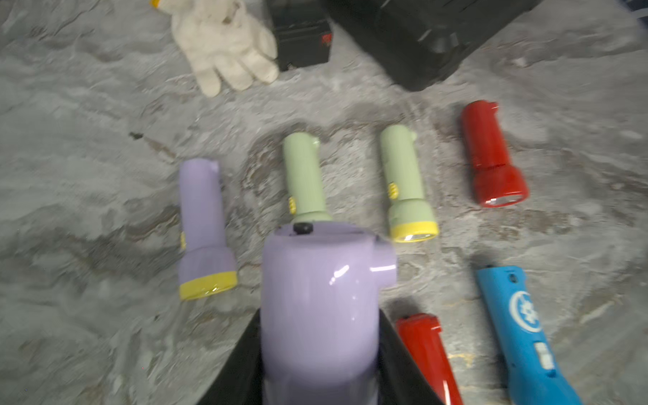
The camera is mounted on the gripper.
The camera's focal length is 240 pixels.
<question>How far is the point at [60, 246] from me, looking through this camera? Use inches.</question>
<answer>9.3 inches</answer>
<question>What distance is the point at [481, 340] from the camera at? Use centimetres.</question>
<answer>24.9 centimetres</answer>
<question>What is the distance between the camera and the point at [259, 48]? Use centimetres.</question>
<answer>30.6 centimetres</answer>
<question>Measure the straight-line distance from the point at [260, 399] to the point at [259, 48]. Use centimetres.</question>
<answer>34.2 centimetres</answer>
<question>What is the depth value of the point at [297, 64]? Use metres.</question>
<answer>0.310 metres</answer>
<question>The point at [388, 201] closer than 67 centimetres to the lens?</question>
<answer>yes</answer>
